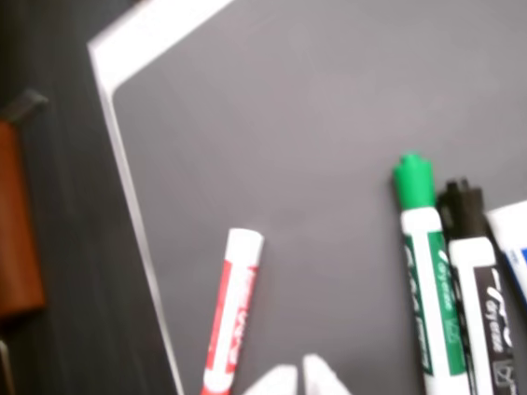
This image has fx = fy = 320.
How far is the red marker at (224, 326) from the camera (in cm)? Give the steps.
True size: about 1.9 cm
Opposite edges: (212, 324), (245, 330)
Size in pixels = sqrt((245 - 212)^2 + (330 - 324)^2) = 34 px
Depth = focal length * true size / size in pixels = 320 * 1.9 / 34 = 17.9 cm
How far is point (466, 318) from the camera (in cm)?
14.7
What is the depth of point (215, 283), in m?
0.221
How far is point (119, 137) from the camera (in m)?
0.269
